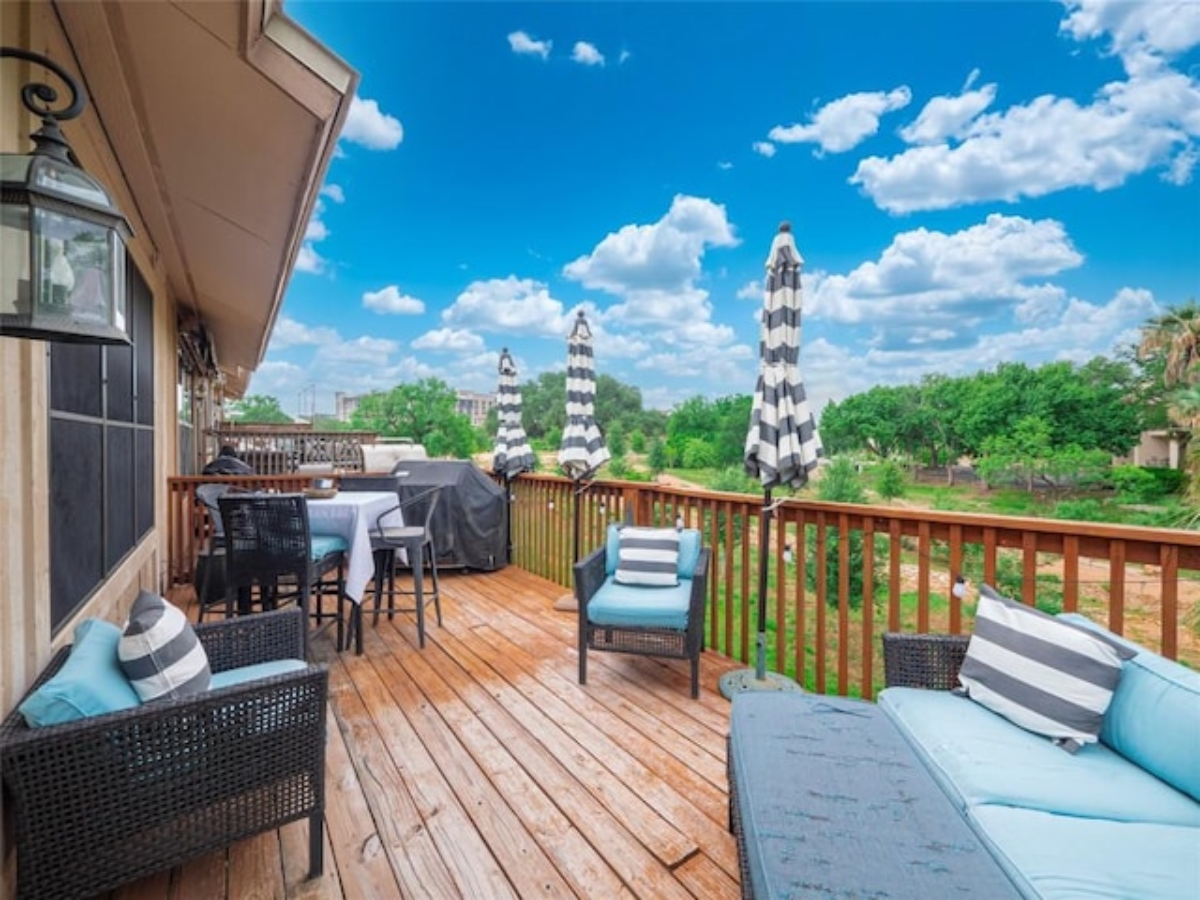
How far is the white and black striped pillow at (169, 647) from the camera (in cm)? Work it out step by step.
Opposite edges: (148, 591), (148, 703)
Actual size ~ 33.6 cm
Size in pixels = 703 - 591 = 112 px
Focal length ~ 550 px
Depth = focal length * actual size / size in pixels = 550 * 33.6 / 112 = 165.0 cm
